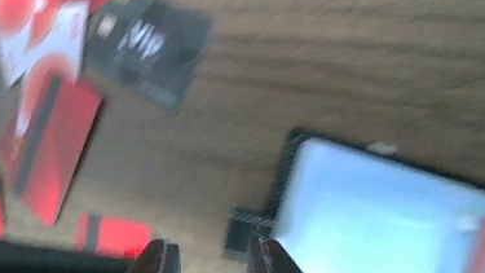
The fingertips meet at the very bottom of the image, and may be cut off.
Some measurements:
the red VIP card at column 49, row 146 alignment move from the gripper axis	10.2cm left, 9.7cm down
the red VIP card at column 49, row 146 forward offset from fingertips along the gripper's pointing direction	19.9cm
